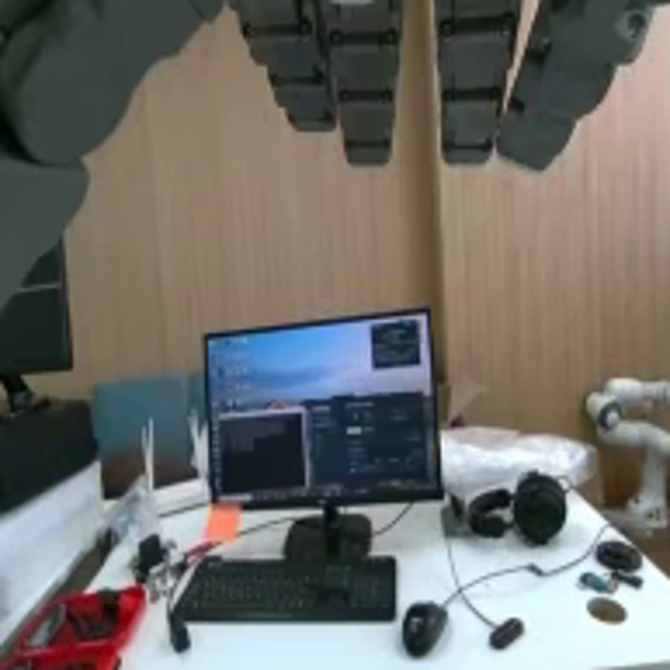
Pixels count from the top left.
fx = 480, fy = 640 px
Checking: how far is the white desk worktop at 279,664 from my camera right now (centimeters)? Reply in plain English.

In camera coordinates, the white desk worktop at 279,664 has a depth of 81 centimeters.

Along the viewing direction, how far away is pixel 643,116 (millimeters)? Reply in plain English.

The camera sees pixel 643,116 at a depth of 2630 millimeters.

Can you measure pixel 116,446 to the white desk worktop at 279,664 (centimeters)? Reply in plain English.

From pixel 116,446 to the white desk worktop at 279,664 it is 209 centimeters.

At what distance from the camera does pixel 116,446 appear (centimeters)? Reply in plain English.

From the lens, pixel 116,446 is about 258 centimeters away.

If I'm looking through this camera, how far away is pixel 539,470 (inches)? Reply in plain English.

The range from the camera to pixel 539,470 is 45 inches.

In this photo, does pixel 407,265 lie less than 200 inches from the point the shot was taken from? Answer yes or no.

yes

